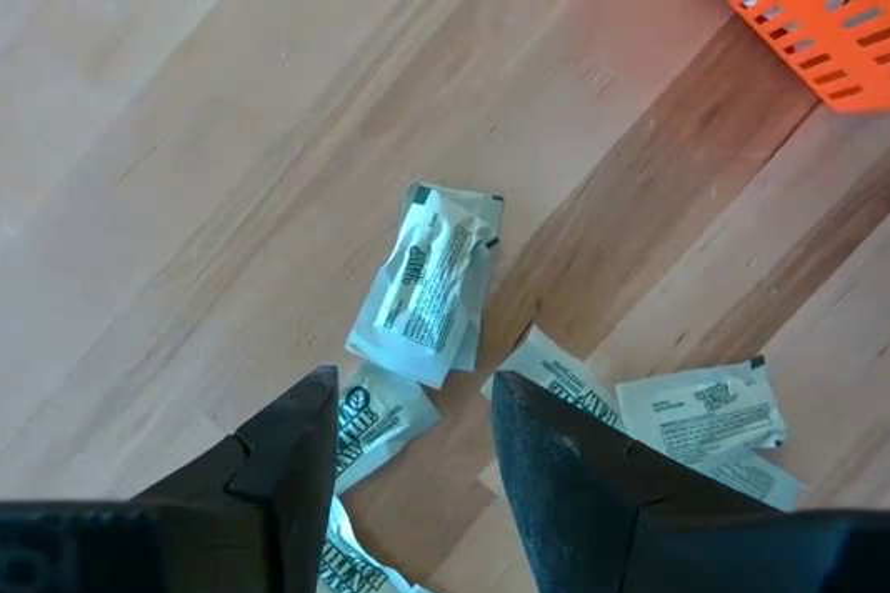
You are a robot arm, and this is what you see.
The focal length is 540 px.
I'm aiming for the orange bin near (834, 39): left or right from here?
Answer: Right, that's it.
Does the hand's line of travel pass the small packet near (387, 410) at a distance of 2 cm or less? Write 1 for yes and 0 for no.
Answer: 0
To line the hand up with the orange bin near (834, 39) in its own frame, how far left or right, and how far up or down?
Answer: The gripper should go 12.7 cm to the right and 7.6 cm up.
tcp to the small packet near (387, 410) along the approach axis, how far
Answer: That'd be 6.7 cm.
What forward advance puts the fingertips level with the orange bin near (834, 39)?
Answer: Close to 8.1 cm.
